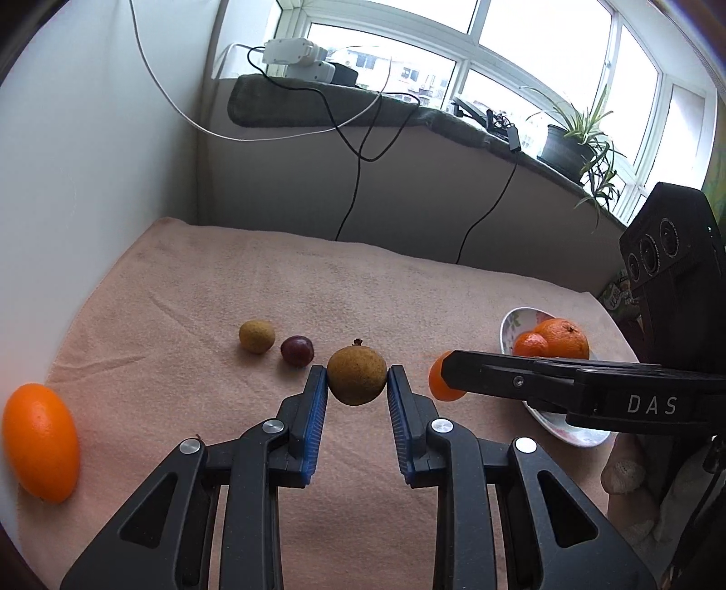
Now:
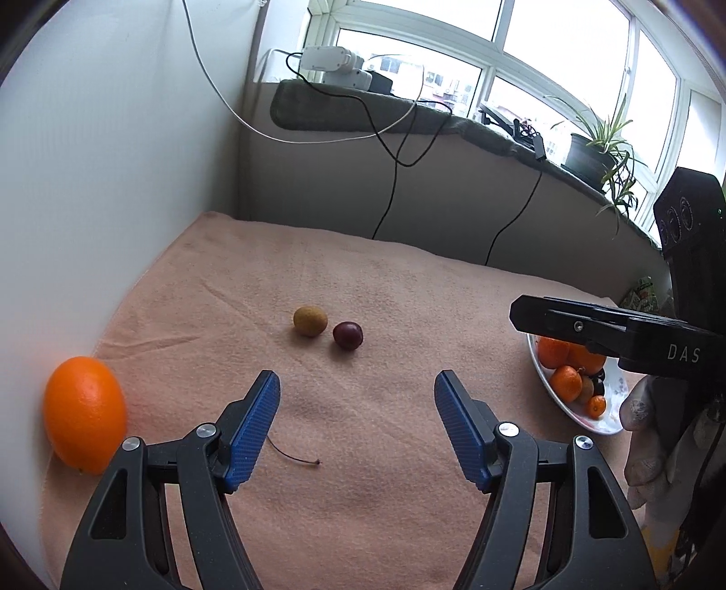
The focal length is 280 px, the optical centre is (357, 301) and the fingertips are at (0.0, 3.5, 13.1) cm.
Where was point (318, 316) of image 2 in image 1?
[264, 332]
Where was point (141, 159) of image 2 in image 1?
[86, 169]
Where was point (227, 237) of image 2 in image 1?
[179, 245]
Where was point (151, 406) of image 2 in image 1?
[100, 433]
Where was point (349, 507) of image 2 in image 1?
[301, 539]
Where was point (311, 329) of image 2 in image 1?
[257, 346]
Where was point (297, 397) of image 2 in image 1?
[242, 422]
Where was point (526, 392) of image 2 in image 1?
[500, 408]
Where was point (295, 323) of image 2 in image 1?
[241, 339]
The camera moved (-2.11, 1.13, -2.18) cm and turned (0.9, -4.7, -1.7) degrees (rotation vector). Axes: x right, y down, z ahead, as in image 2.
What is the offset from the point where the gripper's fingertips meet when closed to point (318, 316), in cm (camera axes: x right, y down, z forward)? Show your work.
Match in image 1: (264, 332)
Lens distortion: too large to triangulate
Estimated depth ≈ 22.0 cm
Right of the camera = (x - centre x) × depth / focal length = (318 - 357) × 22.0 / 280 = -3.1 cm
Down from the camera = (y - centre y) × depth / focal length = (316 - 301) × 22.0 / 280 = 1.2 cm
Offset = (right, down, depth) - fingertips = (-3.1, 1.2, 22.0) - (0.0, 3.5, 13.1) = (-3.1, -2.3, 8.9) cm
Would closing now pinch that exact spot? no
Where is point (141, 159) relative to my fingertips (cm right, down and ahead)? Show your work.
Match in image 1: (86, 169)
Lens distortion: too large to triangulate
Estimated depth ≈ 16.8 cm
Right of the camera ≈ -19.2 cm
Down from the camera ≈ -12.7 cm
Offset = (right, down, depth) - fingertips = (-19.2, -12.7, 16.8) - (0.0, 3.5, 13.1) = (-19.2, -16.2, 3.7) cm
Would closing now pinch that exact spot? no
